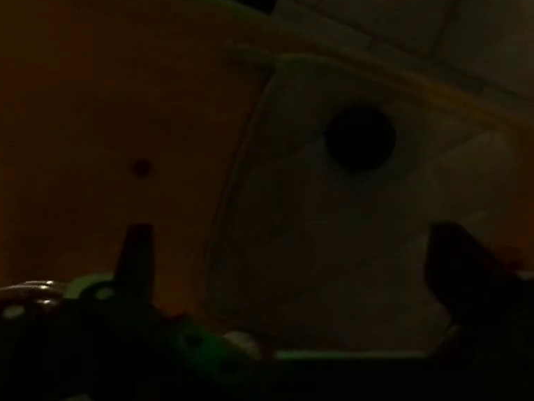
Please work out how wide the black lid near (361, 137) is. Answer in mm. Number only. 48
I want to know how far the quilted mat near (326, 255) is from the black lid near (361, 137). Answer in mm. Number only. 94
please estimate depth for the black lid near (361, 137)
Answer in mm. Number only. 367
